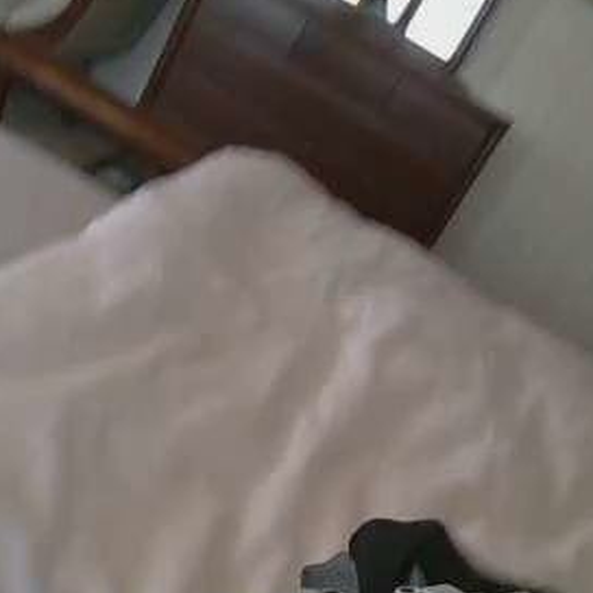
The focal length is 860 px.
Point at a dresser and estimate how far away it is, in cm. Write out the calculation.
Position in the image: (269, 64)
Edges: (174, 29), (477, 173)
Apparent size = sqrt((477 - 174)**2 + (173 - 29)**2) = 335 px
Actual size ~ 111.9 cm
Distance from the camera = focal length * actual size / apparent size = 860 * 111.9 / 335 = 287.3 cm
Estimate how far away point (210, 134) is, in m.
2.935
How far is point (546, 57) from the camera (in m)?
3.187
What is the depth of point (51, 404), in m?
0.522
